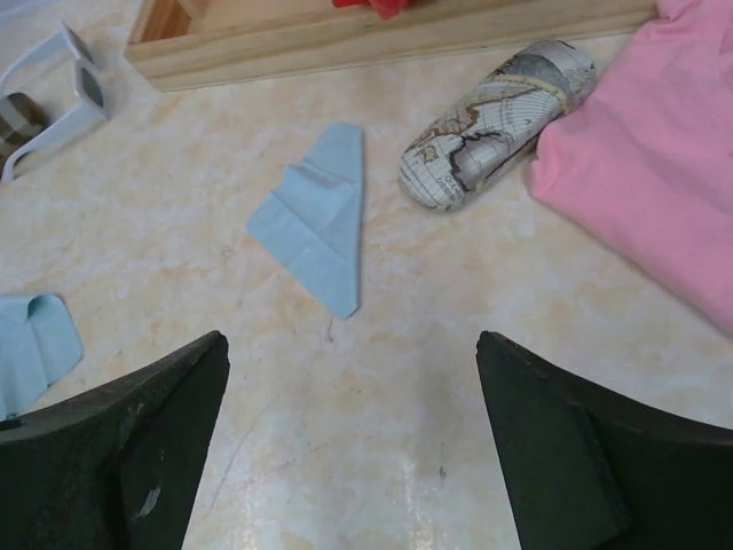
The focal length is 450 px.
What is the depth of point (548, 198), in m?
0.31
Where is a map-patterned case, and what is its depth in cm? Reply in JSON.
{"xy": [470, 148], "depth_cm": 30.5}
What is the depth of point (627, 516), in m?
0.07
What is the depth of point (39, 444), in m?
0.06
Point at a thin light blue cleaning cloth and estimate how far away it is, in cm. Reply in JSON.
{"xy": [306, 222], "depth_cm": 36.9}
